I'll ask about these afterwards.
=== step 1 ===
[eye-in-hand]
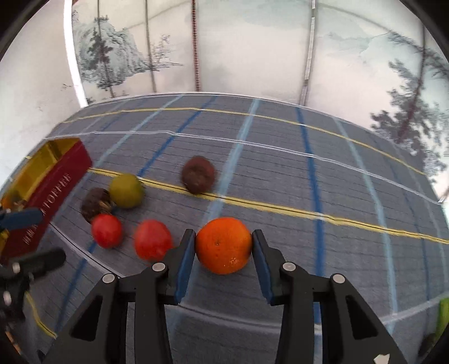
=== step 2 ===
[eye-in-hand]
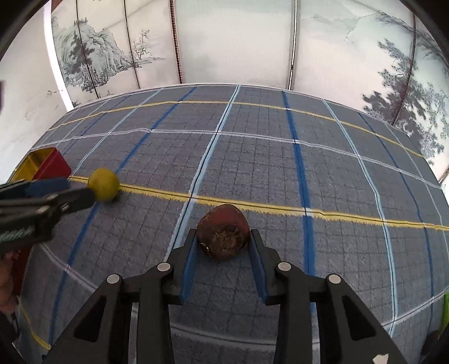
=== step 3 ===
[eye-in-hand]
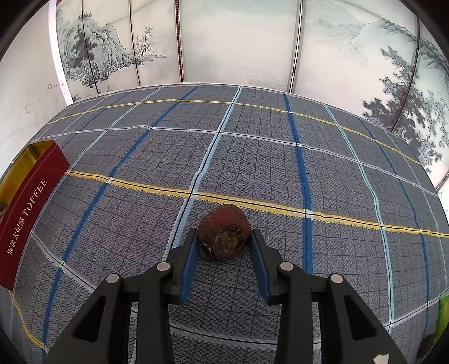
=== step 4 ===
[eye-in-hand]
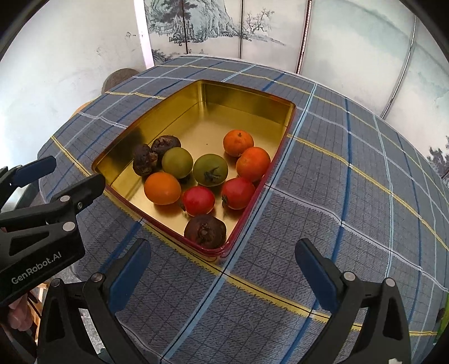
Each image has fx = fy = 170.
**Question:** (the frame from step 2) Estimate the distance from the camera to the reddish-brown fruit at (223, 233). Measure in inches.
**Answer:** 4.0

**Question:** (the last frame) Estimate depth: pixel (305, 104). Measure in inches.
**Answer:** 12.2

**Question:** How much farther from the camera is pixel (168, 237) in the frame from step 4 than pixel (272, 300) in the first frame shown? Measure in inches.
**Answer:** 3.9

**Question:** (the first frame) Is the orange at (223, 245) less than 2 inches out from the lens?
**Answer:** No

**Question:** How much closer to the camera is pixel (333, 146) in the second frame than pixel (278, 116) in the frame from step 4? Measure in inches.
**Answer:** 1.8

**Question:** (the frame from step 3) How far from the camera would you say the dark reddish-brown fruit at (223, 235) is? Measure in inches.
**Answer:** 4.0

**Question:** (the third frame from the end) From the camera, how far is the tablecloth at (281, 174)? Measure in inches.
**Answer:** 6.6

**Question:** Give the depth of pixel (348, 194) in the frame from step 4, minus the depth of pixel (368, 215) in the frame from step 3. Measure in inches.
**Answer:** 2.1

